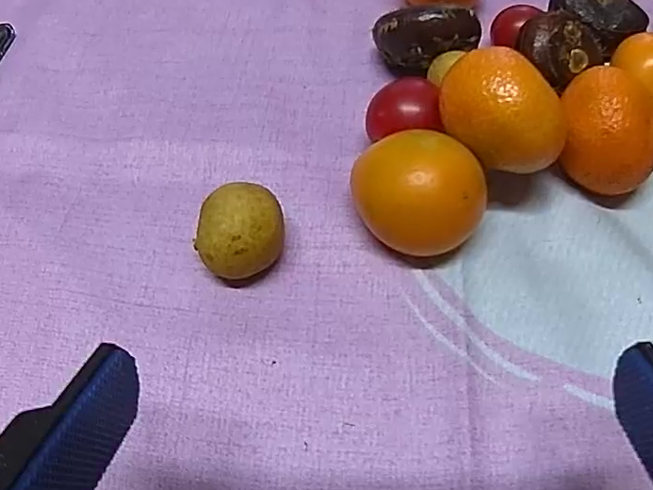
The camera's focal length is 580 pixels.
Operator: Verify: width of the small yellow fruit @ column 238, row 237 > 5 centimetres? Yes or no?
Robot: No
